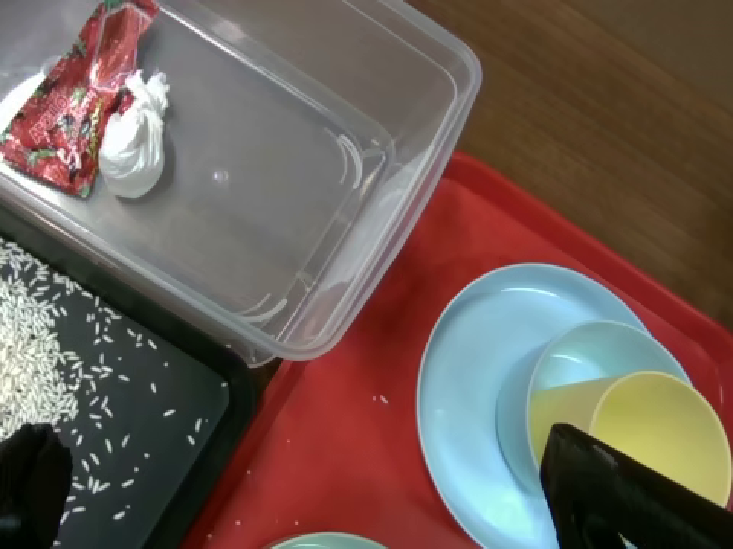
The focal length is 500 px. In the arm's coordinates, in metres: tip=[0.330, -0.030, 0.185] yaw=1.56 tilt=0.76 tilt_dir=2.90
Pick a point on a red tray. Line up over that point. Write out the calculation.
Red tray: pixel (327, 473)
Going straight down, the gripper lands at: (231, 429)
Gap right in the image ≈ 0.056 m
Gap up in the image ≈ -0.023 m
Image right, in the arm's axes = (cos(yaw), sin(yaw)) = (cos(1.56), sin(1.56)) = (0.011, 1.000)
Image up, in the arm's axes = (-sin(yaw), cos(yaw)) = (-1.000, 0.011)
Move = gap right * image right + gap up * image up = 0.056 * (0.011, 1.000) + (-0.023) * (-1.000, 0.011) = (0.024, 0.056) m
New position = tip + move = (0.330, -0.030) + (0.024, 0.056) = (0.354, 0.026) m
Length of the move = sqrt(0.024^2 + 0.056^2) = 0.061 m
Already lined up (within 0.02 m)? 0.061 >= 0.02, so no
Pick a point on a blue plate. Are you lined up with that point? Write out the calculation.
Blue plate: pixel (530, 299)
Going straight down, the gripper lands at: (231, 429)
Gap right in the image ≈ 0.196 m
Gap up in the image ≈ 0.084 m
Image right, in the arm's axes = (cos(yaw), sin(yaw)) = (cos(1.56), sin(1.56)) = (0.011, 1.000)
Image up, in the arm's axes = (-sin(yaw), cos(yaw)) = (-1.000, 0.011)
Move = gap right * image right + gap up * image up = 0.196 * (0.011, 1.000) + 0.084 * (-1.000, 0.011) = (-0.082, 0.197) m
New position = tip + move = (0.330, -0.030) + (-0.082, 0.197) = (0.248, 0.167) m
Length of the move = sqrt((-0.082)^2 + 0.197^2) = 0.213 m
Lined up (within 0.02 m)? 0.213 >= 0.02, so no
